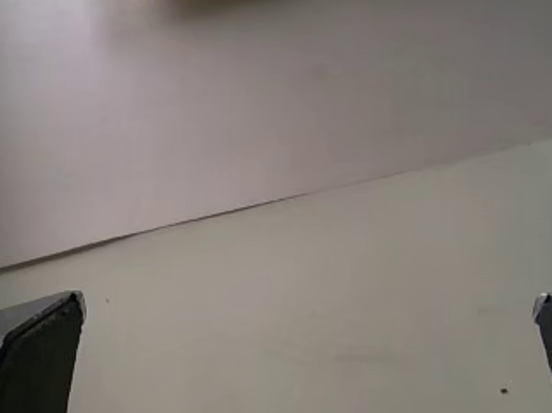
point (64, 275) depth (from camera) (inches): 11
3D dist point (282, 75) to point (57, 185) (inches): 5
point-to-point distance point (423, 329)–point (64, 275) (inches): 6
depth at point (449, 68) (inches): 14
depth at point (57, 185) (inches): 13
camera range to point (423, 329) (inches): 10
